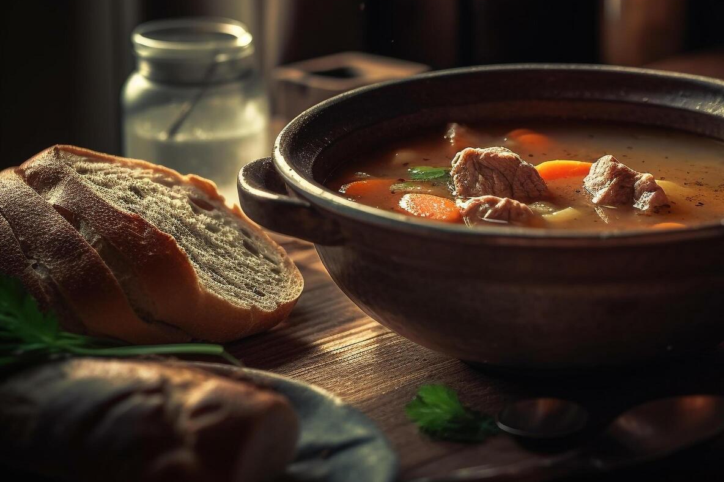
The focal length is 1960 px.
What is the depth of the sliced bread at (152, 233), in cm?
102.9
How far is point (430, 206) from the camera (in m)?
1.01
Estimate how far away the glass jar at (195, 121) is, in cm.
120.0
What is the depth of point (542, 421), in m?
0.94
